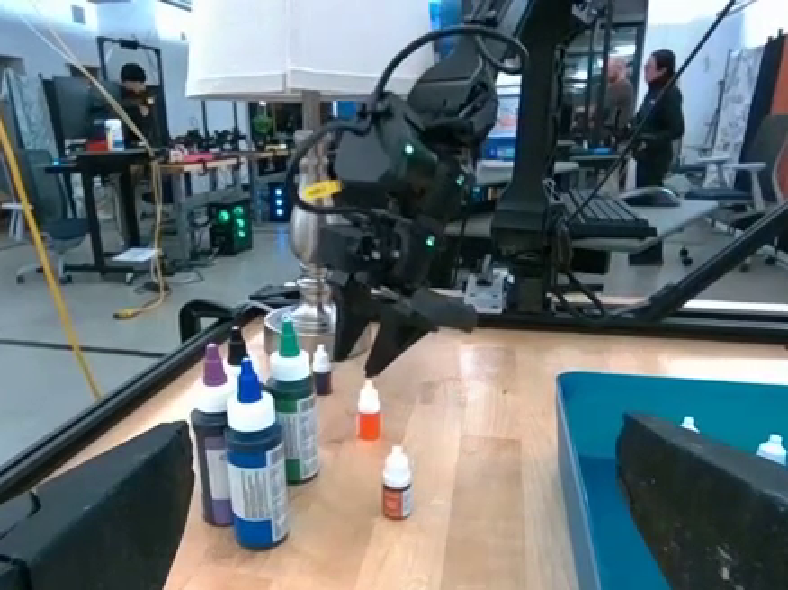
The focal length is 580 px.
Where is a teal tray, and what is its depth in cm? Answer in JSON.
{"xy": [743, 412], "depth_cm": 39.7}
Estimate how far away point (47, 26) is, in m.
4.719
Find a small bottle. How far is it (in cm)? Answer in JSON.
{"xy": [396, 473], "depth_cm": 38.2}
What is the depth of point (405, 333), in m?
0.503
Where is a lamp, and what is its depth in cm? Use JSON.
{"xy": [279, 51], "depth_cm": 47.0}
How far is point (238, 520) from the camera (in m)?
0.351
